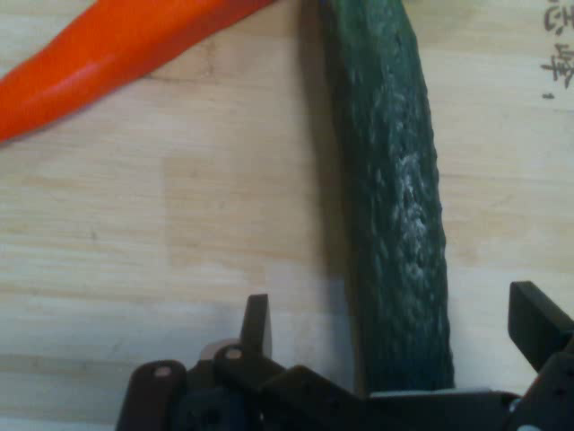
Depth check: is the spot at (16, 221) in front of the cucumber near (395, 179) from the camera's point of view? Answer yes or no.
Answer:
no
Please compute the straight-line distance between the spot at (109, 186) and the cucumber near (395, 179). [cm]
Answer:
Looks like 12.1 centimetres.
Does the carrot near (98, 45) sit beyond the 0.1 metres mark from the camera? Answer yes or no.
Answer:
yes
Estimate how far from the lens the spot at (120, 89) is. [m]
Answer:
About 0.240 metres from the camera.
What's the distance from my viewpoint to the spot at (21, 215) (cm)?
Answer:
Close to 23.1 centimetres.
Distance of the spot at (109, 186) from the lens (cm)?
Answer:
Looks like 23.4 centimetres.
